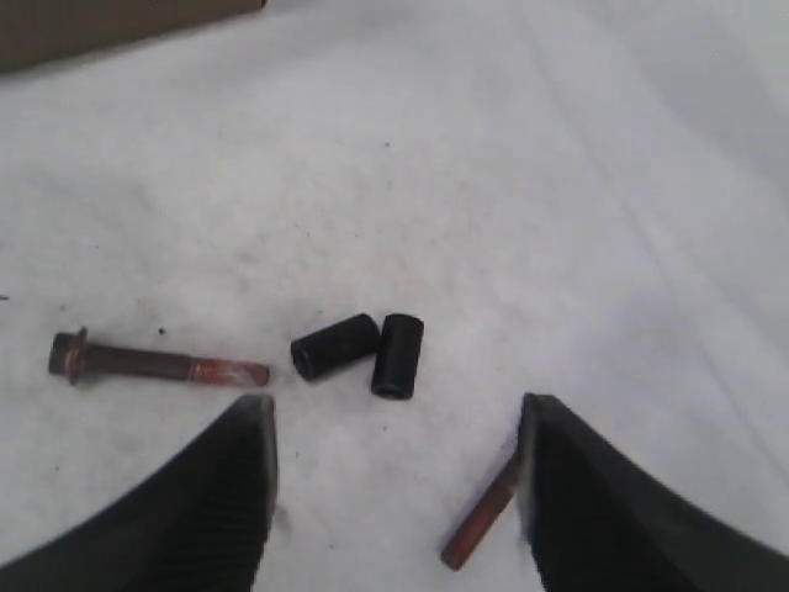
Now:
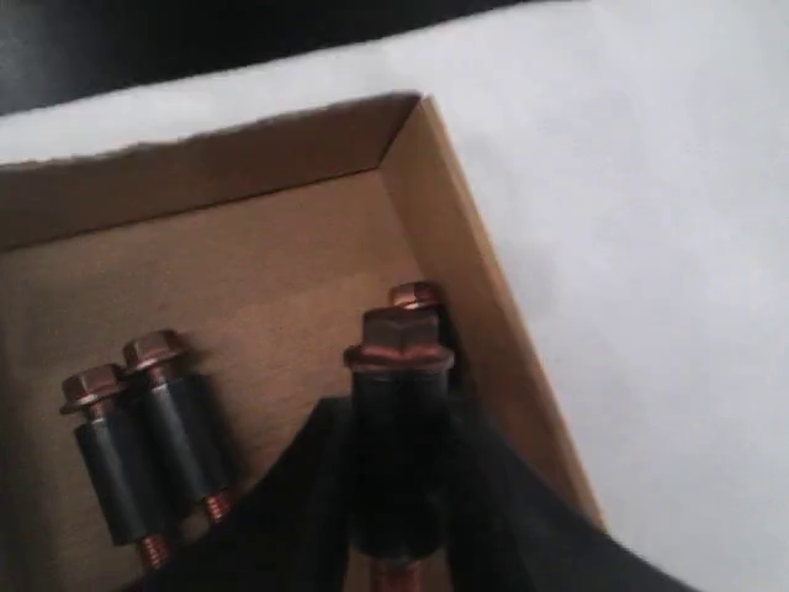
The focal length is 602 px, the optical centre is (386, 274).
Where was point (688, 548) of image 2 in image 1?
[362, 21]
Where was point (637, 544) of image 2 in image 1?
[329, 18]
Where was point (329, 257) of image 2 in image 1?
out of view
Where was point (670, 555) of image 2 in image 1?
[351, 23]
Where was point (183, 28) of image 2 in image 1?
out of view
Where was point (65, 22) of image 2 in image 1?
out of view
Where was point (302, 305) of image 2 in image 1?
out of view
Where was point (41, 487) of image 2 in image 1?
out of view
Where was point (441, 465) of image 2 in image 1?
on the gripper
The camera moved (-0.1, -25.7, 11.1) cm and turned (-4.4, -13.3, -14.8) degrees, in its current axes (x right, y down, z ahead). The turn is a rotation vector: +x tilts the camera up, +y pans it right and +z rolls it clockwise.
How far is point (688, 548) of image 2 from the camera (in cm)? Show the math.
In image 1: (362, 21)
Lens distortion: small
With the camera's turn undone = (362, 21) rotated by (4.4, 13.3, 14.8) degrees = (581, -23)
Shift in y = -23 - 548 = -571 px
Pixels from centre = -23 - 274 = -297 px
Depth = (focal length × move down - pixels from centre × move ahead) / shift = (602 × (-25.7) - (-297) × 11.1) / (-571) = (-15471.4 - (-3296.7)) / (-571) = -12174.7 / (-571) = 21.3 cm
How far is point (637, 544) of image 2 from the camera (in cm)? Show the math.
In image 1: (329, 18)
Lens distortion: small
With the camera's turn undone = (329, 18) rotated by (4.4, 13.3, 14.8) degrees = (546, -31)
Shift in y = -31 - 544 = -575 px
Pixels from centre = -31 - 274 = -305 px
Depth = (focal length × move down - pixels from centre × move ahead) / shift = (602 × (-25.7) - (-305) × 11.1) / (-575) = (-15471.4 - (-3385.5)) / (-575) = -12085.9 / (-575) = 21.0 cm
